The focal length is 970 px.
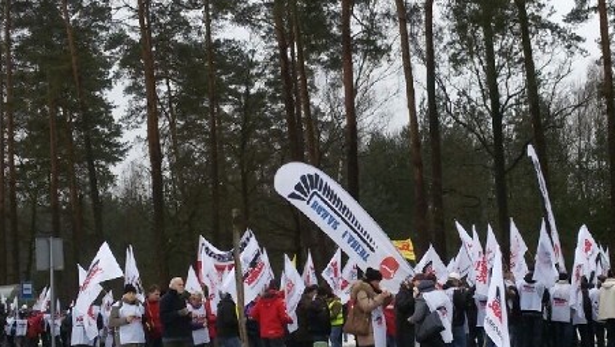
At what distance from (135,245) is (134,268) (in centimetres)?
3750

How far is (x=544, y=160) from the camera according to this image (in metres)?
29.7

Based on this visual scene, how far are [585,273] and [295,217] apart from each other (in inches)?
955

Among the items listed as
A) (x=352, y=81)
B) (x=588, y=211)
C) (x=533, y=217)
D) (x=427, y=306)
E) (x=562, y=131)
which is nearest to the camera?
(x=427, y=306)

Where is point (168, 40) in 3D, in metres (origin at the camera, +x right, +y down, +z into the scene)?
(-4.86, -4.66, 35.21)

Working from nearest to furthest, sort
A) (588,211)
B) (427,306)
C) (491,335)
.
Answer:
(491,335)
(427,306)
(588,211)

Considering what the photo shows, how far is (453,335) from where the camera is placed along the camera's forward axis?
17.1 meters

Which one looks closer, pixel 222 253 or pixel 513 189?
pixel 222 253

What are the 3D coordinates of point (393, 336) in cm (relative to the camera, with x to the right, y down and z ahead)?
(145, 275, 1626)

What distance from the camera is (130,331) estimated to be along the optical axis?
15.9 meters

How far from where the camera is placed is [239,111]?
43.3 m

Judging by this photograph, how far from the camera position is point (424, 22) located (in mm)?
29217

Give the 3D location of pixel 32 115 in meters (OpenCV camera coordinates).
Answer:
(-11.40, -2.37, 41.90)

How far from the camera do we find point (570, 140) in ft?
171

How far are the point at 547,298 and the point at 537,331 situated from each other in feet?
2.75

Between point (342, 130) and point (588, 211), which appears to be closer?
point (588, 211)

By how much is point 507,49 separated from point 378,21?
5049mm

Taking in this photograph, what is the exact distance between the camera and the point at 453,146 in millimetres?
46995

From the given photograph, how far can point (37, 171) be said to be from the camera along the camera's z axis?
43.9m

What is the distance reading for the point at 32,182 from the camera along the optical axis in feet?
148

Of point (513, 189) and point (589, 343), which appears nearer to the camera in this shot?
point (589, 343)

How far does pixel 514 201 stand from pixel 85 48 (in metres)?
19.5

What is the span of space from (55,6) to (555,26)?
19461 mm
